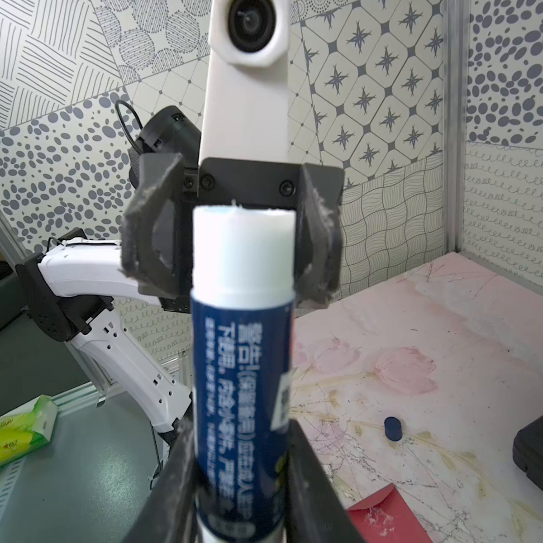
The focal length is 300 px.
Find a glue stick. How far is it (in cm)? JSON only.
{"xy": [241, 240], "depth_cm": 5.9}
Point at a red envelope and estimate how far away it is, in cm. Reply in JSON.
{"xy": [383, 517], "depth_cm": 42.1}
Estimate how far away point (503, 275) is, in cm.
71.0
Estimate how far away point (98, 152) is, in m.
0.592
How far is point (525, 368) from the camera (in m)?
0.519
